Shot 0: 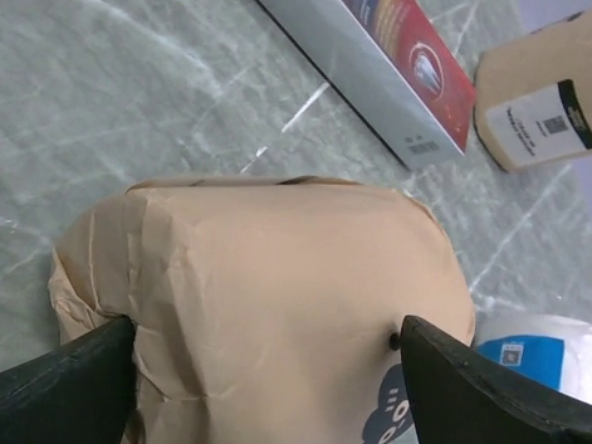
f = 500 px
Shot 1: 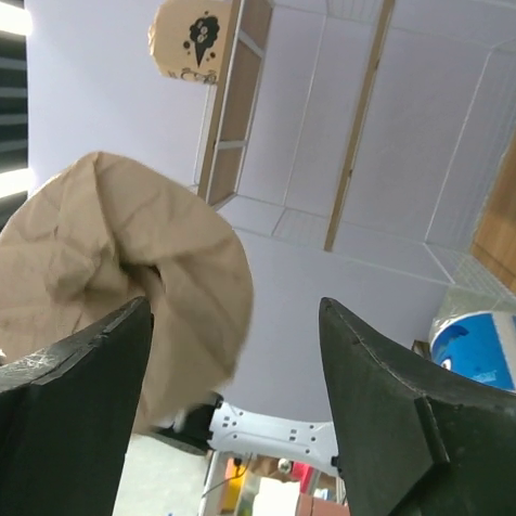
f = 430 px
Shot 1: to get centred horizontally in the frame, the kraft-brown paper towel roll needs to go right.
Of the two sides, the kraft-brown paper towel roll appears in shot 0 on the right.
